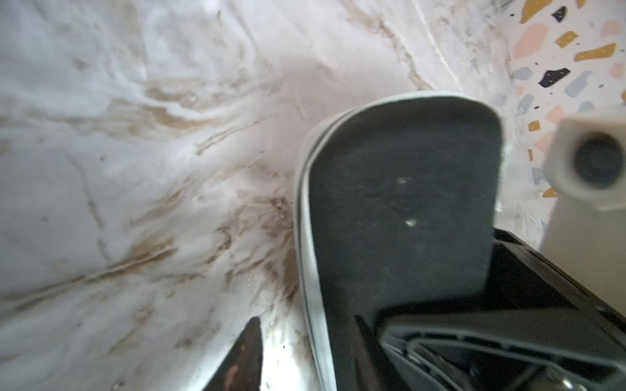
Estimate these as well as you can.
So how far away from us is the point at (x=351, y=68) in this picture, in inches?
The distance between the lens and the point at (x=351, y=68) is 7.5 in.
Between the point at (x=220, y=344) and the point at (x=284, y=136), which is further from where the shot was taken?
Between the point at (x=284, y=136) and the point at (x=220, y=344), the more distant from the lens is the point at (x=284, y=136).
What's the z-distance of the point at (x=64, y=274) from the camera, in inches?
The point at (x=64, y=274) sits 3.3 in from the camera.
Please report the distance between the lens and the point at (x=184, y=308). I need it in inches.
The point at (x=184, y=308) appears at a camera distance of 4.1 in.
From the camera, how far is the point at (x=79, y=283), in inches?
The point at (x=79, y=283) sits 3.4 in from the camera.
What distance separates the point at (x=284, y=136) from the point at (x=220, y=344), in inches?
The distance from the point at (x=284, y=136) to the point at (x=220, y=344) is 4.6 in.
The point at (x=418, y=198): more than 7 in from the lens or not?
no
